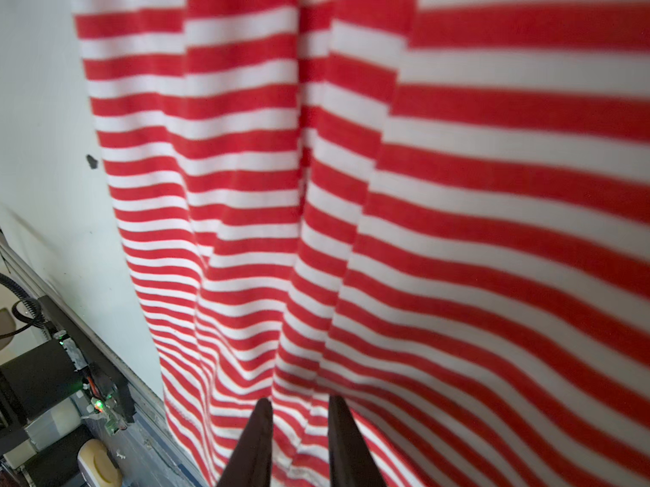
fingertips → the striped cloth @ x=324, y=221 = 6 cm
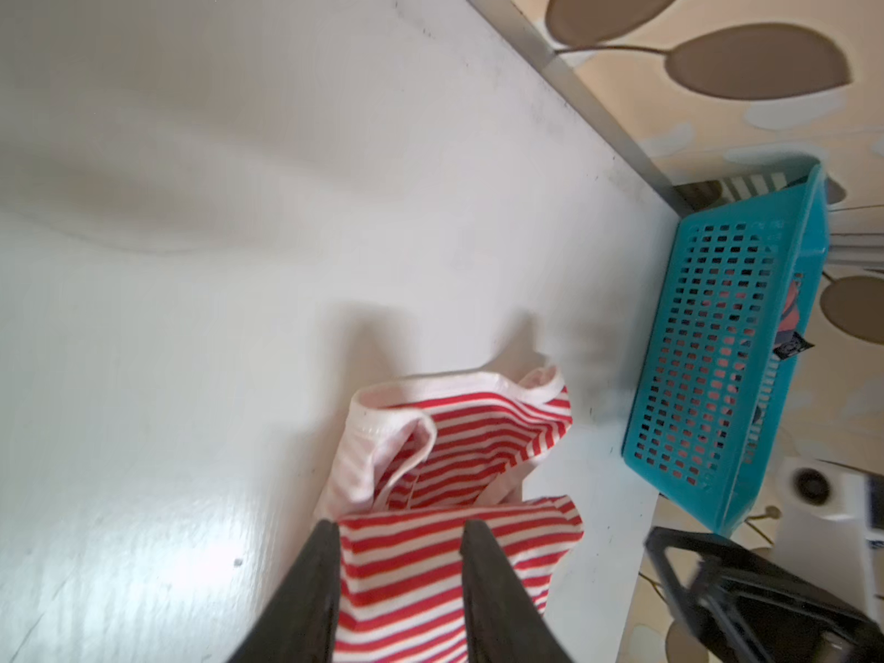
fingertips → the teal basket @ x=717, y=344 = 42 cm
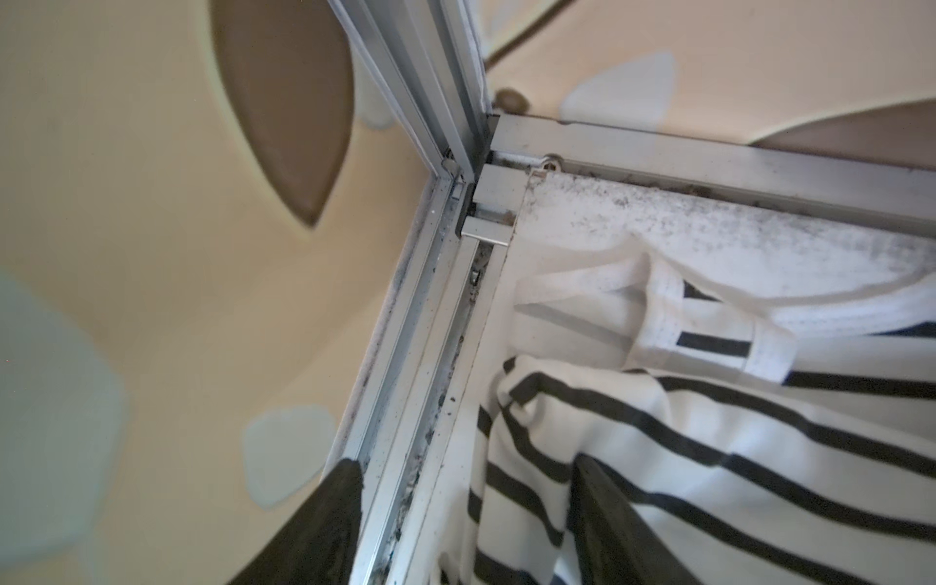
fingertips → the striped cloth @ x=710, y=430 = 7 cm
